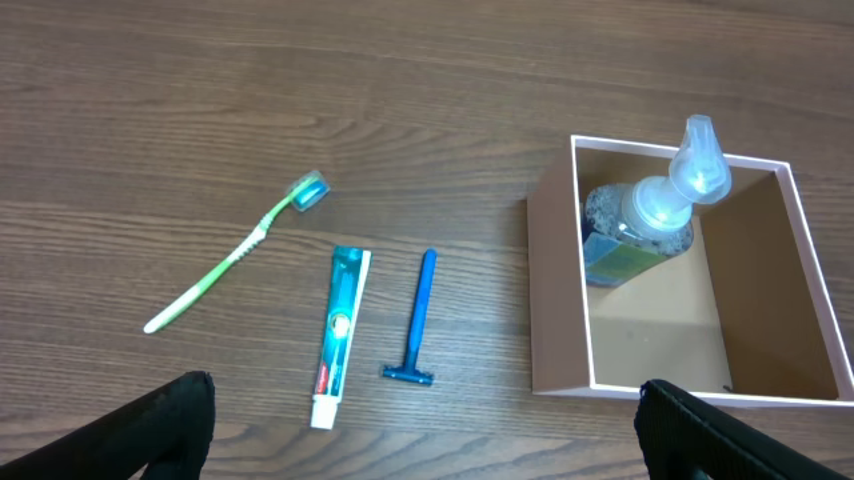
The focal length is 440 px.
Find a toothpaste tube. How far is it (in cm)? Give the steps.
Location: (351, 259)
Endpoints: (317, 426), (353, 249)
Span in pixels = √((353 - 317)² + (426 - 249)²) = 181 px
Physical span ≈ 14.3 cm
Depth = focal length · physical span / span in pixels = 440 · 14.3 / 181 = 34.8 cm
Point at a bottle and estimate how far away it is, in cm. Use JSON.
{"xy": [635, 215], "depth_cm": 29.5}
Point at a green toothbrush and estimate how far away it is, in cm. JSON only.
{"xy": [310, 188], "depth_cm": 38.7}
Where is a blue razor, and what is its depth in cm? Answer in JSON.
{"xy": [404, 372], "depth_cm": 34.0}
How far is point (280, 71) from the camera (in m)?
0.447
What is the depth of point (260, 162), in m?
0.405
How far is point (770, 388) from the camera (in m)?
0.342
